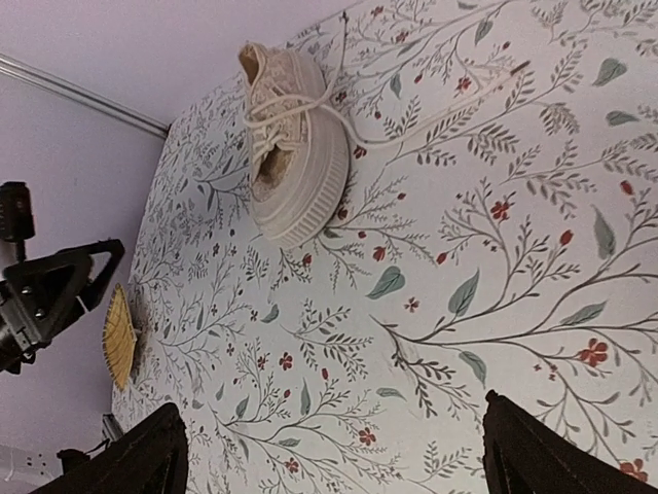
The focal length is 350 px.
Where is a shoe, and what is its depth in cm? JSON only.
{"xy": [299, 154], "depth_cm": 28.4}
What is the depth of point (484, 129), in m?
0.228
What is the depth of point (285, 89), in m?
0.317
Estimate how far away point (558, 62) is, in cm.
19.4
